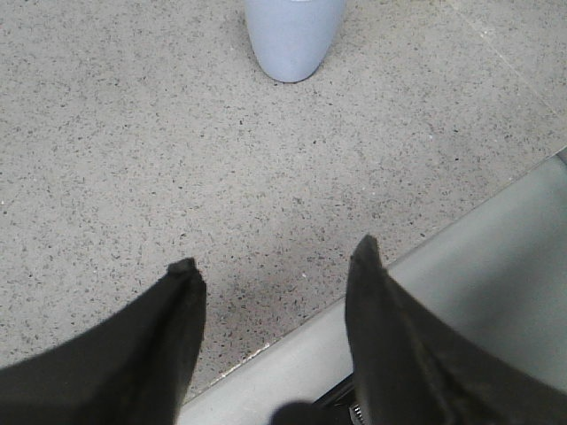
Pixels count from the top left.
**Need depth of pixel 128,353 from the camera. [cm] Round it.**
7 cm

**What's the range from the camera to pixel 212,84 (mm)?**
367 mm

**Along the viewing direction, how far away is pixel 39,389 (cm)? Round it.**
6 cm

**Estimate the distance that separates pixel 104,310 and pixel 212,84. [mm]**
194 mm

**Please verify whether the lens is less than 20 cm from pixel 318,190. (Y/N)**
N

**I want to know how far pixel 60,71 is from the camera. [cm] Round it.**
36 cm

